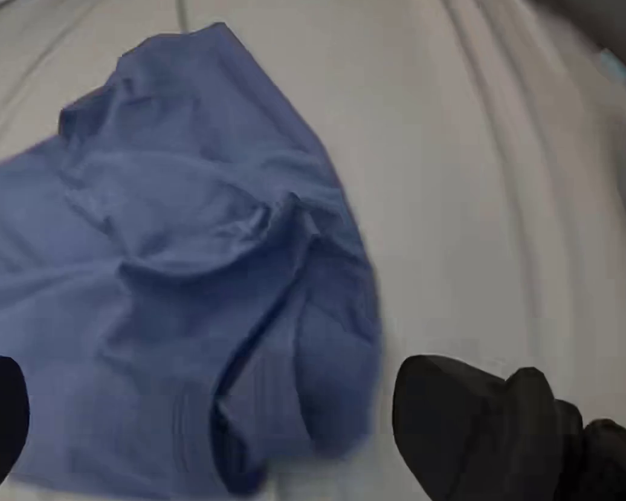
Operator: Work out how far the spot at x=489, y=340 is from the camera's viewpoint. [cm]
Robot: Somewhere near 17.2 cm.
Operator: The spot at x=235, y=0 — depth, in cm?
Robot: It's 35.0 cm away.
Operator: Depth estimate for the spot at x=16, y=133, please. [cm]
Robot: Close to 25.8 cm.
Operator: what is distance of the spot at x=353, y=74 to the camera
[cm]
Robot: It's roughly 26.7 cm from the lens.
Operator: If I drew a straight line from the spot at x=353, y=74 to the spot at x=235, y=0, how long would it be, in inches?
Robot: I'd say 8.8 in.
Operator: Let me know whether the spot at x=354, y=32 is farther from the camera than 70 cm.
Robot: No.
